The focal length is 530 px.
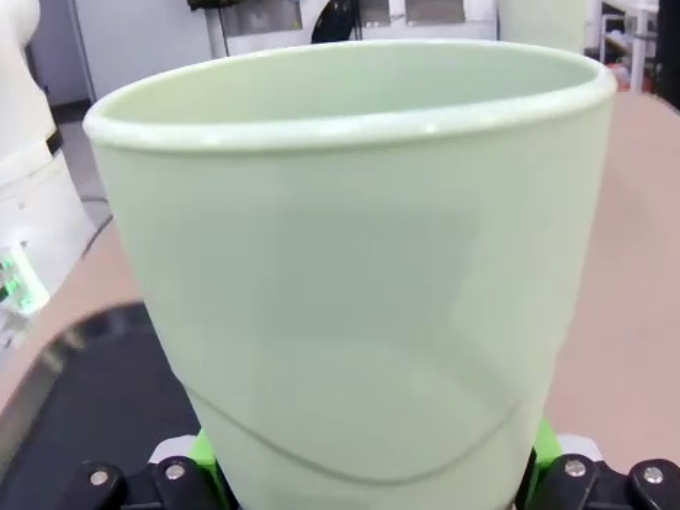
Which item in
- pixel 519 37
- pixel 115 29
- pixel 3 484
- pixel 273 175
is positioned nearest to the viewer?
pixel 273 175

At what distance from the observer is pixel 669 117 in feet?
1.678

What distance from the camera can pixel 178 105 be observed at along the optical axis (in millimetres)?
102

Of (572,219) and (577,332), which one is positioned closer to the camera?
(572,219)

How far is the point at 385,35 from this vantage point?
3533 millimetres

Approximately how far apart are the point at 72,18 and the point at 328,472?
14.407ft

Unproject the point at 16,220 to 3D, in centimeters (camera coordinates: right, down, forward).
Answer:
(-36.8, -3.7, 52.3)

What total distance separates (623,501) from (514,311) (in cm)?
5.6

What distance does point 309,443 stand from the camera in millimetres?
74

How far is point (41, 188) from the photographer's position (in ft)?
1.738

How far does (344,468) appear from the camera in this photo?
76mm

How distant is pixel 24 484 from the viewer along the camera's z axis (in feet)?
0.732

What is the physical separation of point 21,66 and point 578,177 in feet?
1.867

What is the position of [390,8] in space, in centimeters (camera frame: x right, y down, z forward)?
(34.2, -173.1, 341.9)

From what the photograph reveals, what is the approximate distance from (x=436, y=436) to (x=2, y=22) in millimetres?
551

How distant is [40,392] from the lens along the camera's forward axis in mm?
271

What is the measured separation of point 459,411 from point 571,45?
1.458 ft

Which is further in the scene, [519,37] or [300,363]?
[519,37]

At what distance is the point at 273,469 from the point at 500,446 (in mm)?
38

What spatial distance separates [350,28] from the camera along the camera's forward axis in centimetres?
329.9

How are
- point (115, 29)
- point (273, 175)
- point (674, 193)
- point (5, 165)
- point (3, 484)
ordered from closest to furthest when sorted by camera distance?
point (273, 175) < point (3, 484) < point (674, 193) < point (5, 165) < point (115, 29)

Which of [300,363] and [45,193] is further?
[45,193]

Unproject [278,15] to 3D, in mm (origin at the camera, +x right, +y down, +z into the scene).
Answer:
(-455, -1710, 3507)
